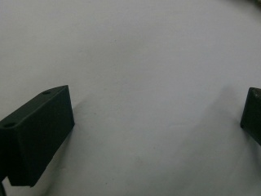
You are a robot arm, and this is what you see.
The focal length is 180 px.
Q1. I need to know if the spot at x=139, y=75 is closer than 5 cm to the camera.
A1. Nope.

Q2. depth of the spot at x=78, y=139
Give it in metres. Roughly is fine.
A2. Roughly 0.10 m from the viewpoint.

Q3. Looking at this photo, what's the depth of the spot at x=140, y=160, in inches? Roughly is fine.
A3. Its depth is about 4 in.

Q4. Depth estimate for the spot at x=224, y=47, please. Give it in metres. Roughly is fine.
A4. Roughly 0.12 m from the viewpoint.

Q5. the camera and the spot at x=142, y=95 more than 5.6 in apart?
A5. Nope.

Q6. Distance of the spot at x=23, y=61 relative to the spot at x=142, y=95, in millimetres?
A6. About 79 mm, straight-line.

